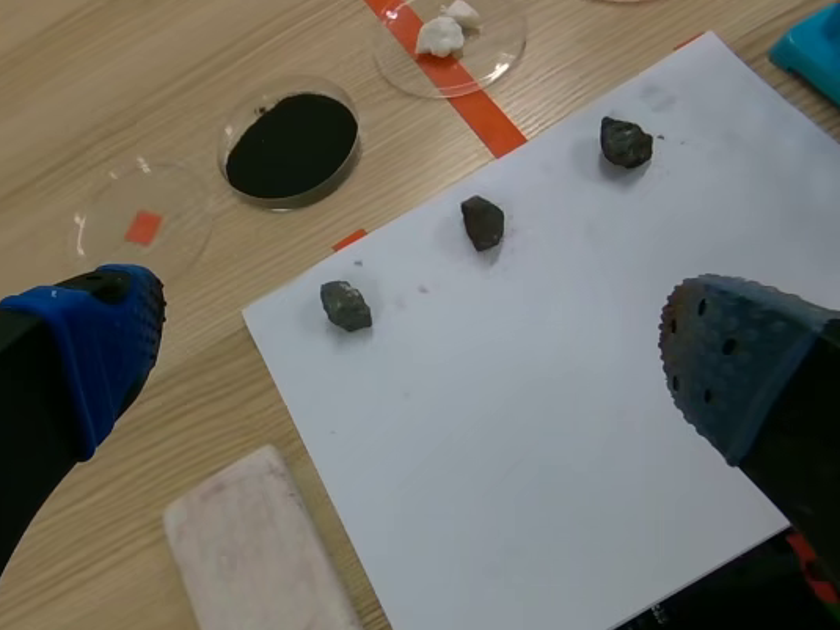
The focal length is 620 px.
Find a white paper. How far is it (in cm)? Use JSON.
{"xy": [544, 420], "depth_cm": 28.0}
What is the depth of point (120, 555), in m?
0.300
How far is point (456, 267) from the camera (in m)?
0.319
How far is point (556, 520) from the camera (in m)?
0.262
